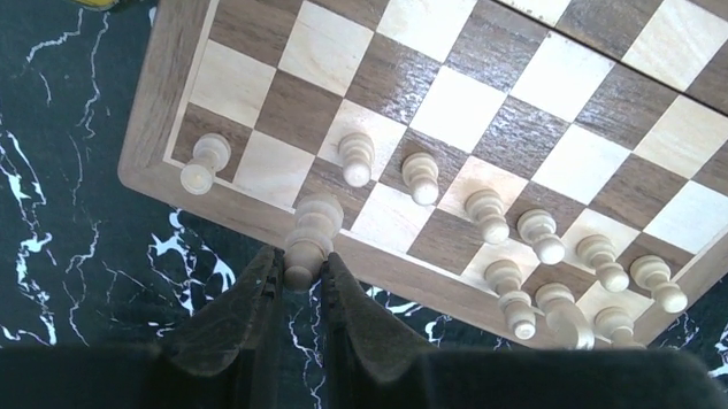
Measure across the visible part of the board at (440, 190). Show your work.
Real size ≈ 14.2 cm
Endpoints: (399, 293), (512, 10)
Size in pixels = sqrt((512 - 399)^2 + (293 - 10)^2) = 305 px
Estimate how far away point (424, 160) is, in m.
0.214
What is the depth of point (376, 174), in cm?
22.7
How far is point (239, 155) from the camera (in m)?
0.228
